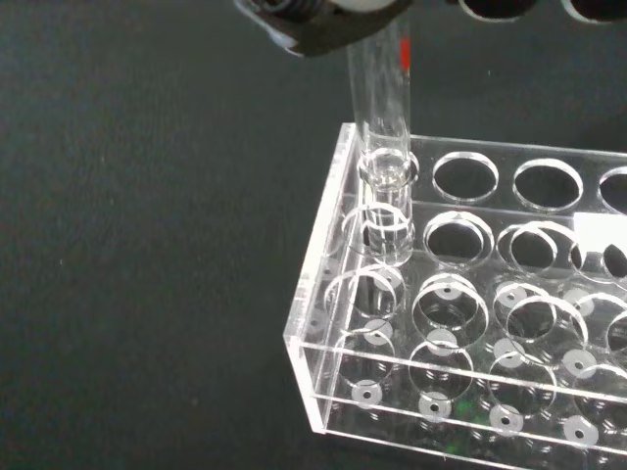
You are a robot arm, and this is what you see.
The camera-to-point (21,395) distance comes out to 23.4cm.
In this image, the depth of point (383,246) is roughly 20.9cm.
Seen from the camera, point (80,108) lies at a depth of 32.6cm.
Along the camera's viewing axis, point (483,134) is 29.1cm out.
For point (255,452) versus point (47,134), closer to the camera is point (255,452).
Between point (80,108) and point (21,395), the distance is 16.0cm.
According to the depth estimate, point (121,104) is 32.5cm from the camera.
